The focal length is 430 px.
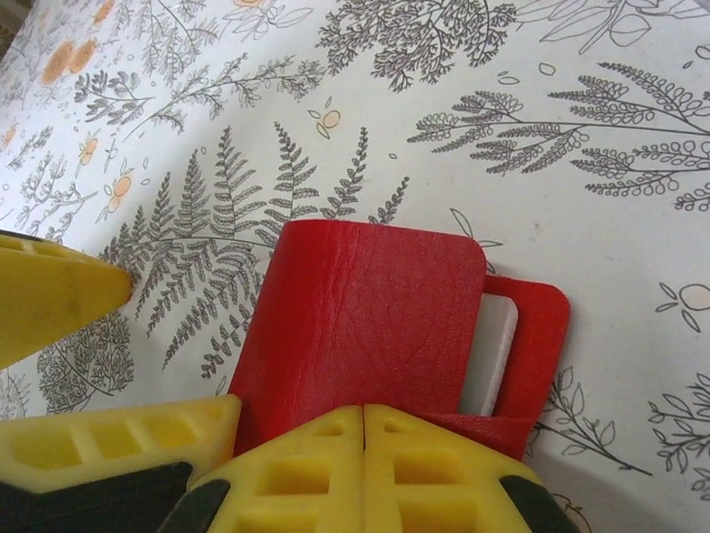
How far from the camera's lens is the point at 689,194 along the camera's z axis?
3.65 inches

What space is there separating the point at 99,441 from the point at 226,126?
142 millimetres

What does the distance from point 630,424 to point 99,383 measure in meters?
0.18

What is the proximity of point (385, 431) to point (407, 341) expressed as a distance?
0.077 feet

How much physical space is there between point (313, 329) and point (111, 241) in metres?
0.15

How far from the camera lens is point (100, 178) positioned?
0.23 m

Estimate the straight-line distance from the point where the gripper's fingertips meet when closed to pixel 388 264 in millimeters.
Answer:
38

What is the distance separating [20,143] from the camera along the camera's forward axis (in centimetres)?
31.3

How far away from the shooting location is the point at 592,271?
0.10 m

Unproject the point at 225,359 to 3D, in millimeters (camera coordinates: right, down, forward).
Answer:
(-44, 31, 145)

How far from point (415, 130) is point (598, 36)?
2.14 inches

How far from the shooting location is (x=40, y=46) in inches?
14.34

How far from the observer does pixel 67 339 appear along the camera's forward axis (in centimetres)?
19.8

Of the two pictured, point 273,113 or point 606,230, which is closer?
point 606,230

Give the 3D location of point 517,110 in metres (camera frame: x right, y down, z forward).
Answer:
(0.044, -0.043, 0.120)

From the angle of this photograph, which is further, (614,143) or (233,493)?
(614,143)

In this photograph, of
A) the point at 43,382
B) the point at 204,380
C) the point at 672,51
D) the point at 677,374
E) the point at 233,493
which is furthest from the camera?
the point at 43,382

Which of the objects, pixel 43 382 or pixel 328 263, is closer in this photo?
pixel 328 263

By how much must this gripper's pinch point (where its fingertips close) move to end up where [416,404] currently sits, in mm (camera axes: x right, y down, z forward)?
(12, -5, 3)

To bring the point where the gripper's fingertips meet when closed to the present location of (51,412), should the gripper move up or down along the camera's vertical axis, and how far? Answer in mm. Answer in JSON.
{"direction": "down", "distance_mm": 28}

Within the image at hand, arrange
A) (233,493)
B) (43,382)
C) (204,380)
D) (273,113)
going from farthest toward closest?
(43,382), (273,113), (204,380), (233,493)

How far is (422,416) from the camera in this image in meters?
0.09

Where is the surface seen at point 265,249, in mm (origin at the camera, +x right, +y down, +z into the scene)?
(-32, -6, 152)

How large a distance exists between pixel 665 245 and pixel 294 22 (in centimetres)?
16.8

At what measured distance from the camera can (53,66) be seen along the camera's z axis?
1.088 feet

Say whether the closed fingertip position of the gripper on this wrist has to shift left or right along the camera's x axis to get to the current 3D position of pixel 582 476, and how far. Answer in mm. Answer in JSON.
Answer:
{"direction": "right", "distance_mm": 44}

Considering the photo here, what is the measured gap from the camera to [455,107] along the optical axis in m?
0.13
